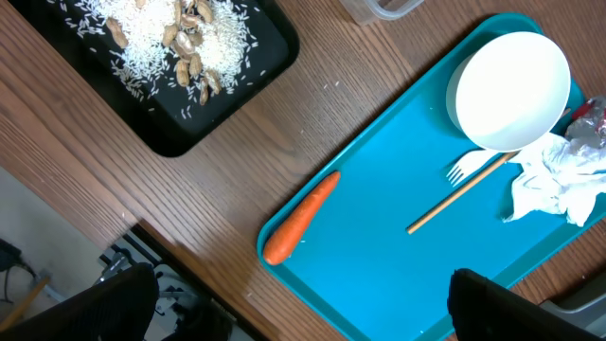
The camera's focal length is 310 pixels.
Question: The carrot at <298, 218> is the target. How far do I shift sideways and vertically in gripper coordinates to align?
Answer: Left: 0.6 cm / down: 13.4 cm.

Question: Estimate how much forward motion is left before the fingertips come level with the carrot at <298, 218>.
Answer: 22.7 cm.

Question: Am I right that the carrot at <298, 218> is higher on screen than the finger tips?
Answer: Yes.

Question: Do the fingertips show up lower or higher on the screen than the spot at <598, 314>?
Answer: Higher.

